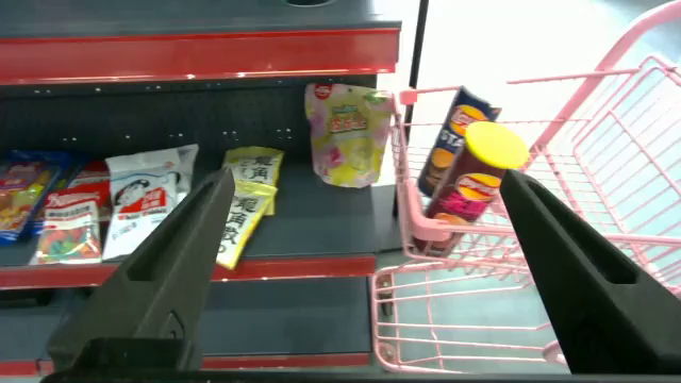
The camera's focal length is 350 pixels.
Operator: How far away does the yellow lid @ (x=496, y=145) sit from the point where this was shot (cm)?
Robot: 37.3 cm
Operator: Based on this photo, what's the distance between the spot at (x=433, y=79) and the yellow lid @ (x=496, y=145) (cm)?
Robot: 177.9 cm
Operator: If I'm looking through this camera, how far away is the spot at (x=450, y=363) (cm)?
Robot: 97.9 cm
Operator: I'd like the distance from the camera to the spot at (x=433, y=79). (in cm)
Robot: 200.5 cm
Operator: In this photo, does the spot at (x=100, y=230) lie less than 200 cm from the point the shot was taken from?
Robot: yep
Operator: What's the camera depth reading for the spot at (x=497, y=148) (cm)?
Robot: 37.0 cm
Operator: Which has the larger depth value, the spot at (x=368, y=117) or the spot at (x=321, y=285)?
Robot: the spot at (x=321, y=285)
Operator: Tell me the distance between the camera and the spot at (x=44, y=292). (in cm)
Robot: 99.4 cm
